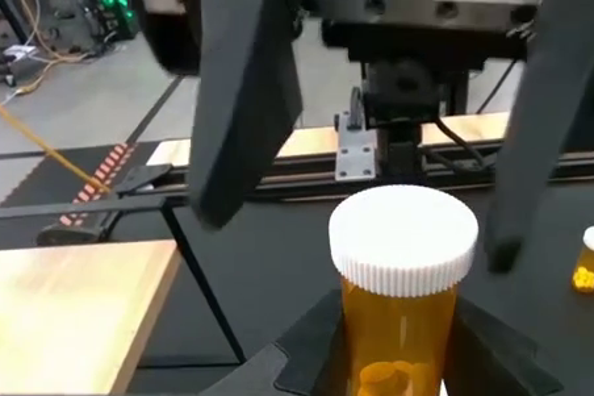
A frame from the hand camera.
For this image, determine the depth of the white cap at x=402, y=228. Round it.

3 inches

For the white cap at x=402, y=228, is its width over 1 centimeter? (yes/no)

yes

